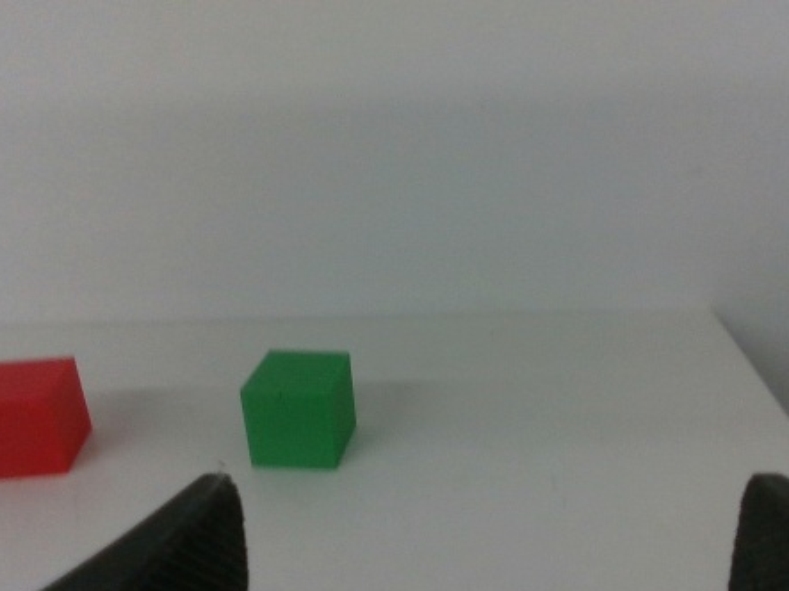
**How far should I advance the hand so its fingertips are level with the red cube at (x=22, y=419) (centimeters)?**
30.0

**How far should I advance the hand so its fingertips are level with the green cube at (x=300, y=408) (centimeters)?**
30.2

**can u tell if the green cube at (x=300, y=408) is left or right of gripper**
left

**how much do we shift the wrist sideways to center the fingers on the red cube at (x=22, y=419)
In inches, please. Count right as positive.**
-9.5

